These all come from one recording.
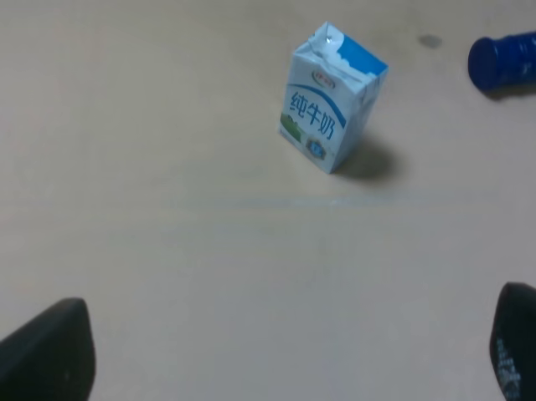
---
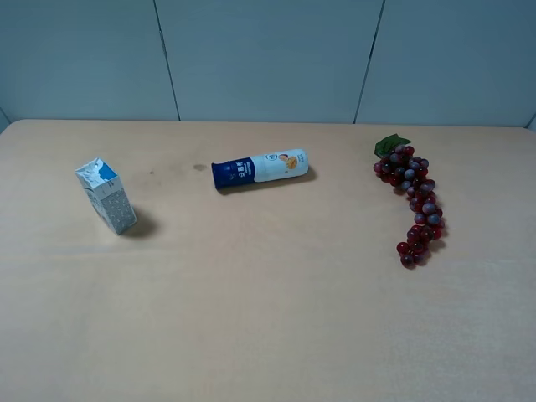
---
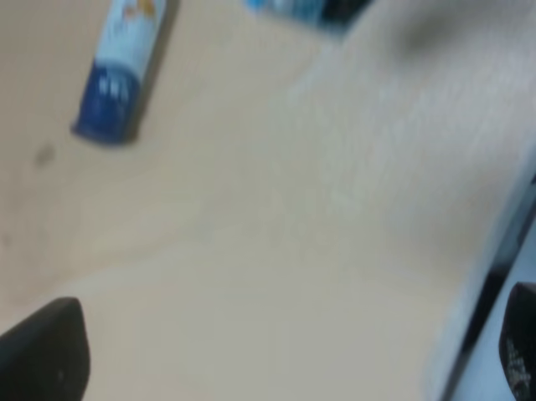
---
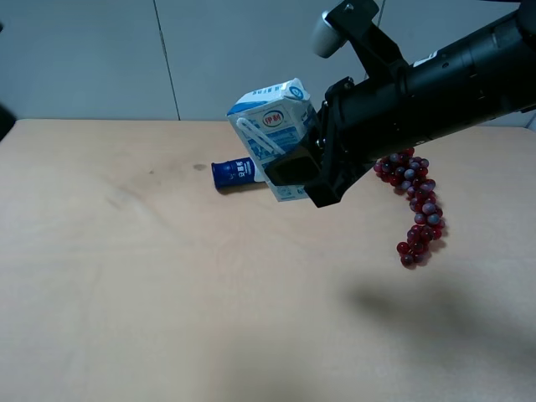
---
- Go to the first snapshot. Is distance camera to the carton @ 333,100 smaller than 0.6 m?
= yes
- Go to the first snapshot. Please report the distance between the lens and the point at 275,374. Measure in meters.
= 0.373
